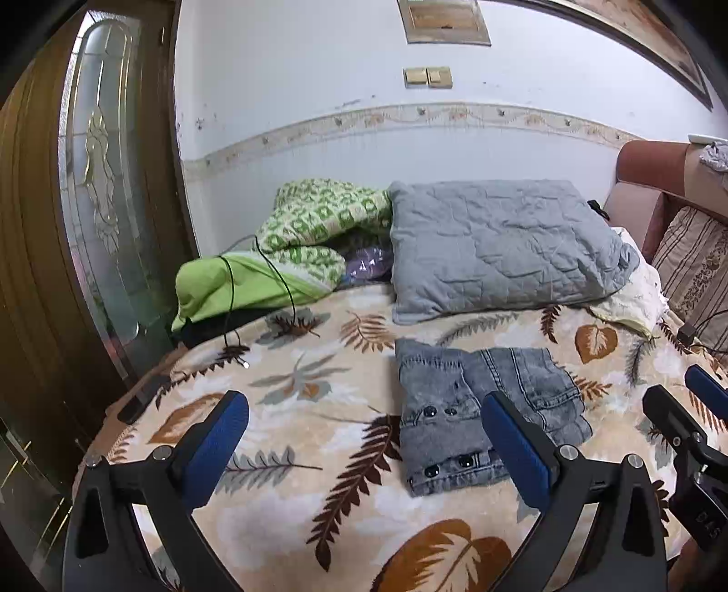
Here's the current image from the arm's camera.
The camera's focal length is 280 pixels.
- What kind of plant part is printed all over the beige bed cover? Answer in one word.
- Leaves
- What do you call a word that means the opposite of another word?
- An antonym
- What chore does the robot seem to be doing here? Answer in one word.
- Folding
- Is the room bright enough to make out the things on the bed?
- Yes, the room is lit well enough to see them clearly.
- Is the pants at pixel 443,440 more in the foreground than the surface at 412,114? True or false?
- true
